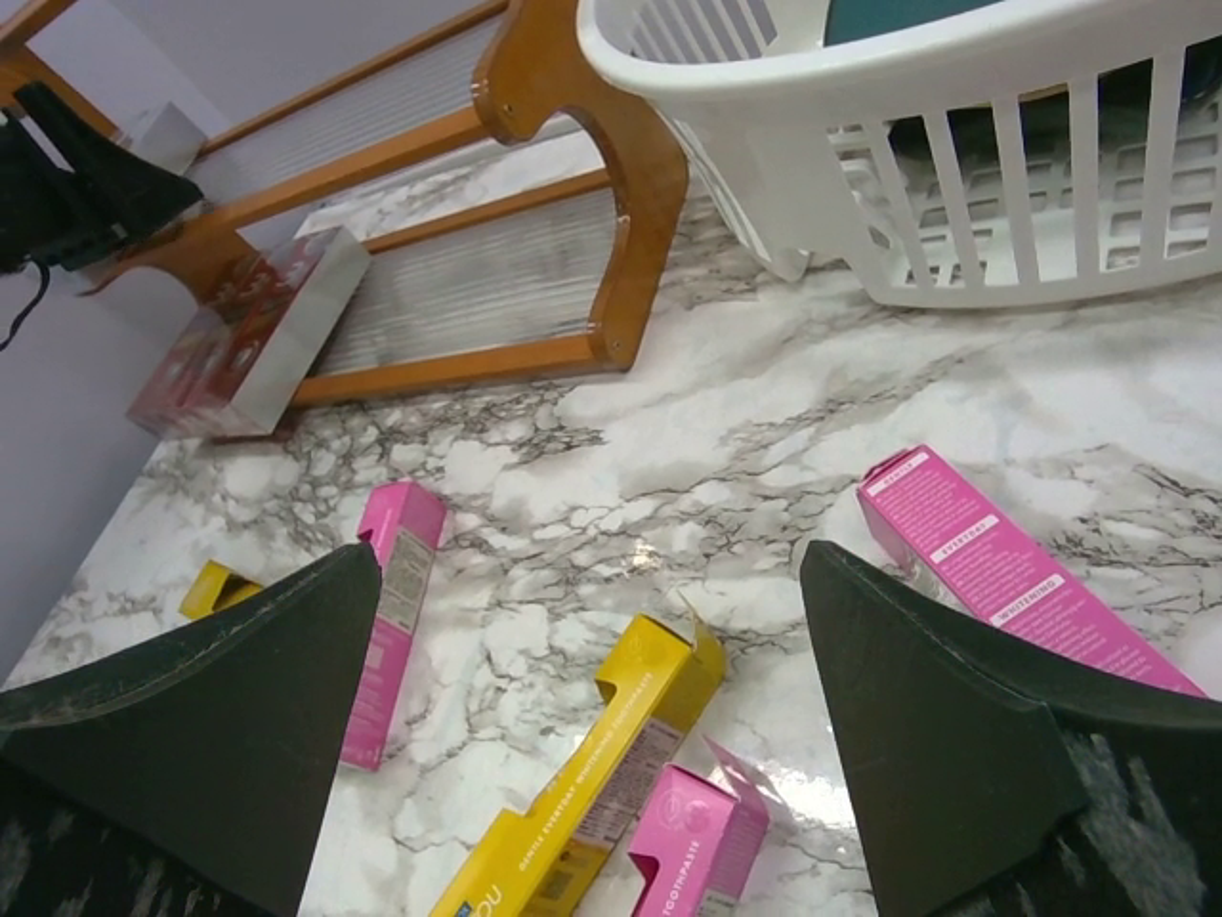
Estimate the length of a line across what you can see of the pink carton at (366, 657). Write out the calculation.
Physical span ≈ 15.3 cm
Endpoints: (342, 753), (412, 481)
Span in the image = √((412 - 342)² + (753 - 481)²) = 281 px
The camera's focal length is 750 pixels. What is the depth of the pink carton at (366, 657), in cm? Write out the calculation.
Distance from the camera = focal length × physical span / span in the image = 750 × 15.3 / 281 = 40.8 cm
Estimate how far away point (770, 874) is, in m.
0.273
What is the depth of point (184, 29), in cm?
74.8
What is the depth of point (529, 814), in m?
0.293
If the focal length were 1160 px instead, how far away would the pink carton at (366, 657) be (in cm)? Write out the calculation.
Distance from the camera = focal length × physical span / span in the image = 1160 × 15.3 / 281 = 63.2 cm
